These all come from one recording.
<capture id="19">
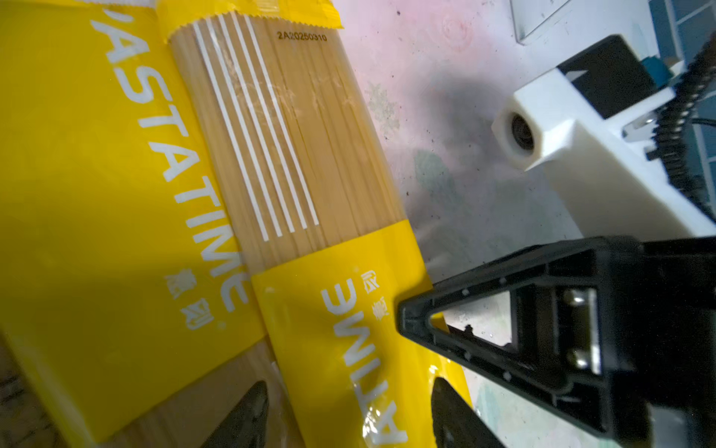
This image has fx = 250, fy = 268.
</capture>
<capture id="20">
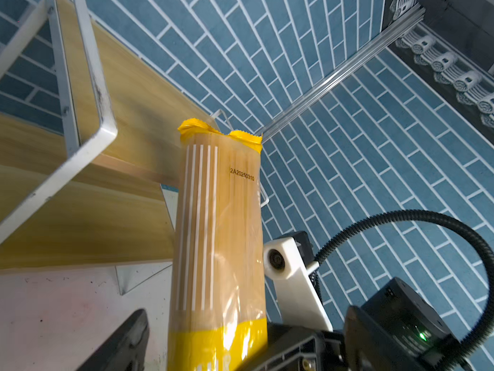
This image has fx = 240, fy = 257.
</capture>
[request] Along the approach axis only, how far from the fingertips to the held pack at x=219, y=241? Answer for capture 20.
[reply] about 72 millimetres
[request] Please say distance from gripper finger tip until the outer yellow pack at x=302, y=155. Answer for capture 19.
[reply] about 94 millimetres
